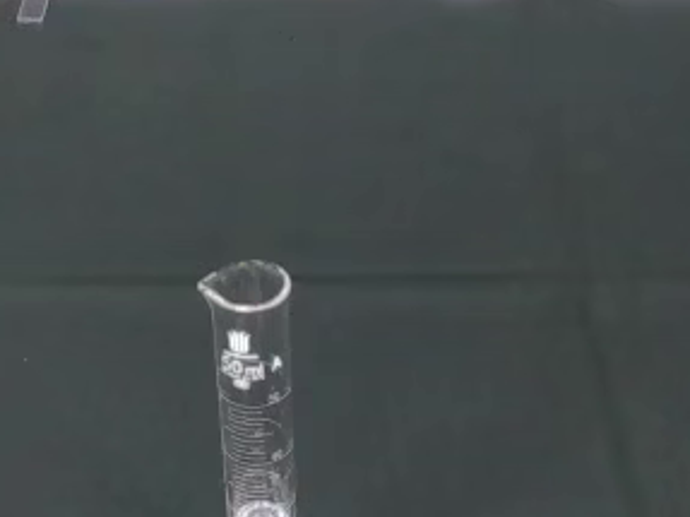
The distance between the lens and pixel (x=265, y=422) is 51.1 centimetres.
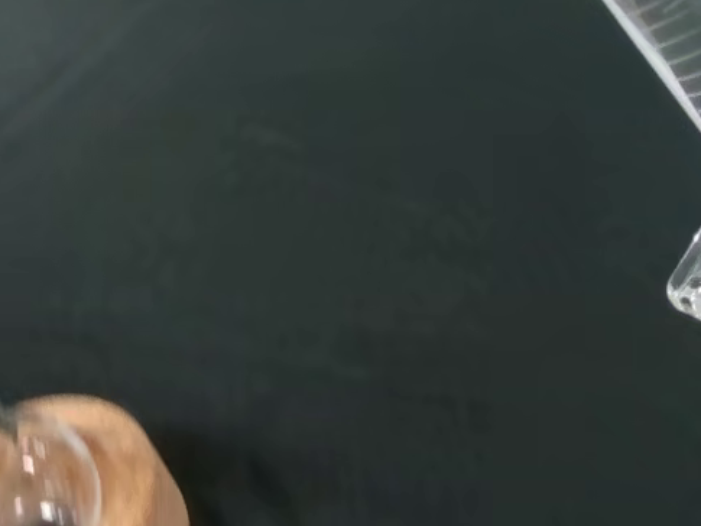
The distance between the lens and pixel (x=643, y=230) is 30.5 centimetres.
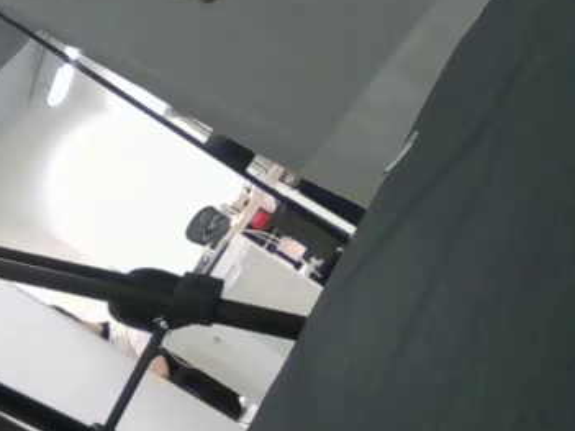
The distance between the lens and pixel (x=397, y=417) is 32.7 centimetres.
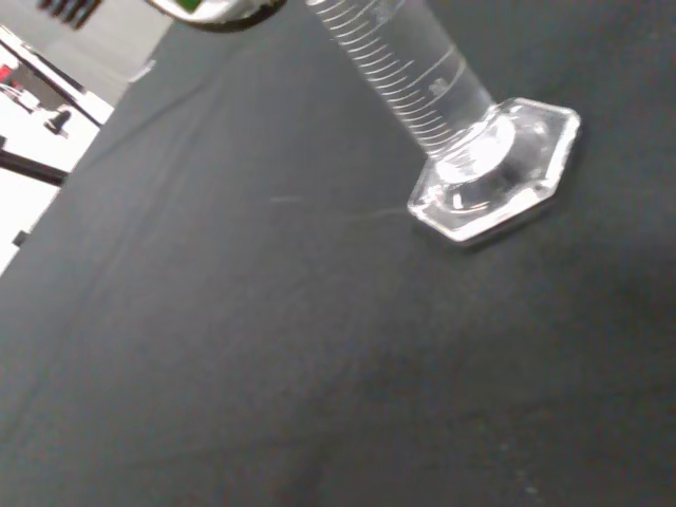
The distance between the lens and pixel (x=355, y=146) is 30.2 centimetres.
